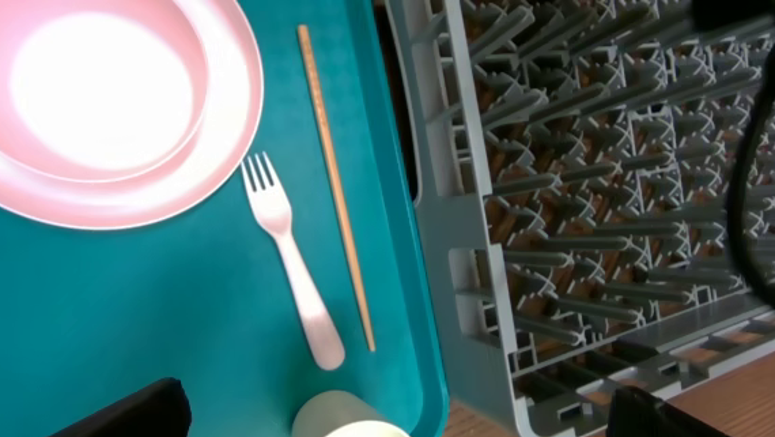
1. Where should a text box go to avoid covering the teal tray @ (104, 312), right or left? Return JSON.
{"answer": "right"}
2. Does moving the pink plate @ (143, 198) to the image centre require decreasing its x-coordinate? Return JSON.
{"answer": "no"}
